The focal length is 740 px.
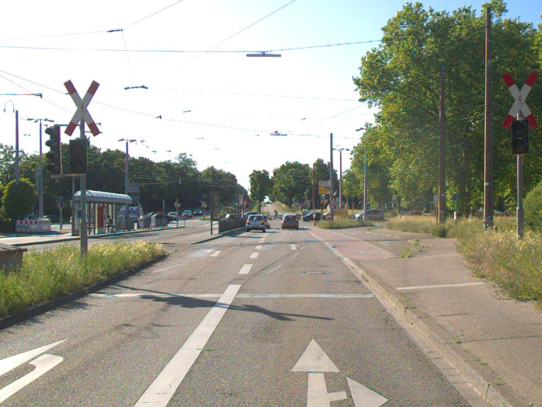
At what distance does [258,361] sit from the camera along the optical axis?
7.62 meters

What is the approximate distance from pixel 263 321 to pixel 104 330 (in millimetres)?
2209

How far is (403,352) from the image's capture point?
799cm

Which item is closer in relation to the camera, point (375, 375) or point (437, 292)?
point (375, 375)

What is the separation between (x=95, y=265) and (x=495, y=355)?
419 inches

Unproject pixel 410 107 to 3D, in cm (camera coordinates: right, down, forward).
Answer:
(1028, -670, 5413)

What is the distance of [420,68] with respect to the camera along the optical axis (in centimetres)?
5232

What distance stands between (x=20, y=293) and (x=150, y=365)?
465cm

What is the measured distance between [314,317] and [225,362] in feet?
11.2

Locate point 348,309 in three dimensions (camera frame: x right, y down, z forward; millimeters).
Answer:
(1220, 1596, 11646)

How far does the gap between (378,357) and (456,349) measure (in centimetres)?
83

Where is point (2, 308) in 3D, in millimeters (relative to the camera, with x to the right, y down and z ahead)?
(-3723, 1394, 10457)

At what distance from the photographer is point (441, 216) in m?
51.1

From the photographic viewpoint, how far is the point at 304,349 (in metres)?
8.20

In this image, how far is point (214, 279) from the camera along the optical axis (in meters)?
16.9

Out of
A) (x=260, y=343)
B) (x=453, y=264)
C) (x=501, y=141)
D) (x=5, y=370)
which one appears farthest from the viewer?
(x=501, y=141)

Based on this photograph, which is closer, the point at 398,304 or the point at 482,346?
the point at 482,346

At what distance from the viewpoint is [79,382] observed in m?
6.68

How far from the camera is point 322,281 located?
16.2 m

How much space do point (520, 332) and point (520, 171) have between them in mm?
49779

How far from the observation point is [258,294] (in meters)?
13.7

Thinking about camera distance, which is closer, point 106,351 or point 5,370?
point 5,370

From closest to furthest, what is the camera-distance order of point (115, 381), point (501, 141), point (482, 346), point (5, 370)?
point (115, 381) < point (5, 370) < point (482, 346) < point (501, 141)
